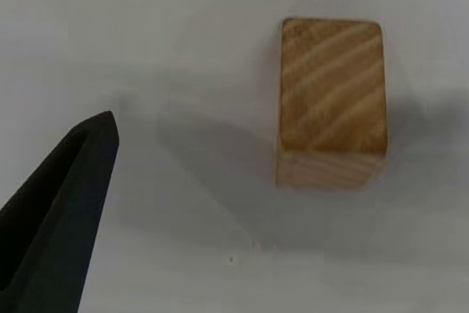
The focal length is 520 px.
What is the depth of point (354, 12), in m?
0.129
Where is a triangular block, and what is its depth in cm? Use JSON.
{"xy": [331, 101], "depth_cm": 11.8}
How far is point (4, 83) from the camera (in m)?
0.137
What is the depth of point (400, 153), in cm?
14.7
